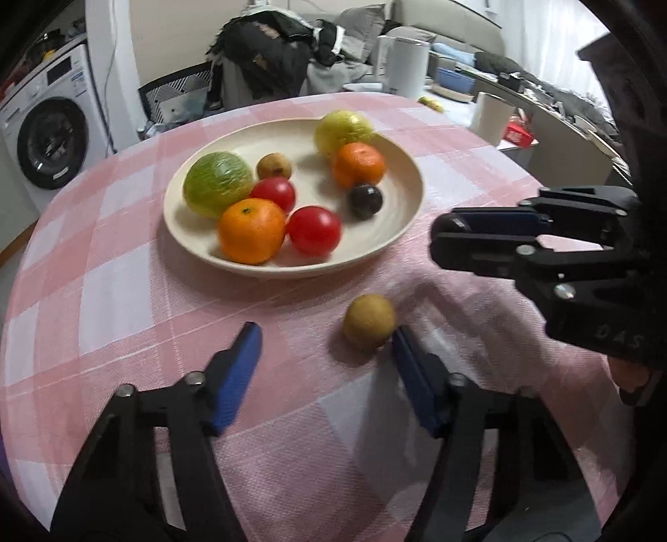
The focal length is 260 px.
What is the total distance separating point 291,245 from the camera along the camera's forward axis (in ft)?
0.611

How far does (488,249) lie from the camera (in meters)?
0.108

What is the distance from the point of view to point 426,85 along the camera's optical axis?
3.533 ft

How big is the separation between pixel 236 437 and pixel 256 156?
26.7 cm

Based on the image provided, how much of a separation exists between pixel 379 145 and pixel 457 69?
206.0 cm

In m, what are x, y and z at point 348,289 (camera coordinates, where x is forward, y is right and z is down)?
(0.171, 0.015, 0.018)

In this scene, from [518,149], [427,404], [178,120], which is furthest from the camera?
[178,120]

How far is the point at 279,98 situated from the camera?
105.7cm

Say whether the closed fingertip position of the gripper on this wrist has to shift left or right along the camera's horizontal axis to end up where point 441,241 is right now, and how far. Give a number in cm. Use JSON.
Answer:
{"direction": "right", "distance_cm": 6.1}

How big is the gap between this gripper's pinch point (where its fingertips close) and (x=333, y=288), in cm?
4.5

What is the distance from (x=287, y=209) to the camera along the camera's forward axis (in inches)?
7.70

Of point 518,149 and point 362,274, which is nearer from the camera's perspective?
point 362,274

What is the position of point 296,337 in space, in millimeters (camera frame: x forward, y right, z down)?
(150, -18, 45)

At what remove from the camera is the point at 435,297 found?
167 millimetres

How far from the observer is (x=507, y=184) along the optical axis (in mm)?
275

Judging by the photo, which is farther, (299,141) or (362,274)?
(299,141)

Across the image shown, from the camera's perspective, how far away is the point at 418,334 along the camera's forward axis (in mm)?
150

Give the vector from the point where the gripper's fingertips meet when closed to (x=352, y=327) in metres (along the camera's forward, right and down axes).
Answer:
(0.002, 0.014, 0.000)

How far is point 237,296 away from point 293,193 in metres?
0.090

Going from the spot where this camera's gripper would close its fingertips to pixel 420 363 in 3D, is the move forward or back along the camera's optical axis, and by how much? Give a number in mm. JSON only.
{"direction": "back", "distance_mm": 41}

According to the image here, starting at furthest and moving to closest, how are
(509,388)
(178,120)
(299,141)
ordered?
(178,120), (299,141), (509,388)

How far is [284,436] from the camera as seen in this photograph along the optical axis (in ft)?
0.367

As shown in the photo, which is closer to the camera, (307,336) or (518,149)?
(307,336)

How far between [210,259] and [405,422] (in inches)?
5.87

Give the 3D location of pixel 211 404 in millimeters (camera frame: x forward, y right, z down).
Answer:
(66, -36, 45)

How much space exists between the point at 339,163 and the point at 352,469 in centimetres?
22.7

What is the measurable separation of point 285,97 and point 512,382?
1327 mm
